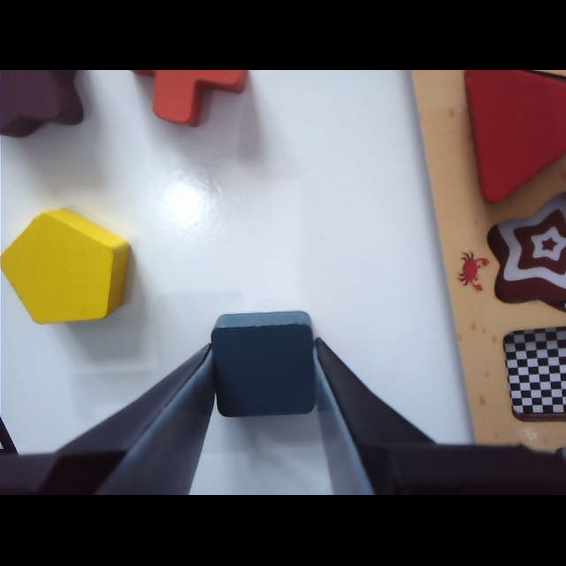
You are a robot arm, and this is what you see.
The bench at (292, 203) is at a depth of 11.6 centimetres.
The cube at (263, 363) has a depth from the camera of 11.0 centimetres.
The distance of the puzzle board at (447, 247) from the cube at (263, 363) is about 6.3 centimetres.
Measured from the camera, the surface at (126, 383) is 13.4 centimetres away.
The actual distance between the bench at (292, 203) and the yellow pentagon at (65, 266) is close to 6.6 centimetres.
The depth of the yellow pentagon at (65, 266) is 11.2 centimetres.
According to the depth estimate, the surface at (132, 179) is 11.5 centimetres from the camera.
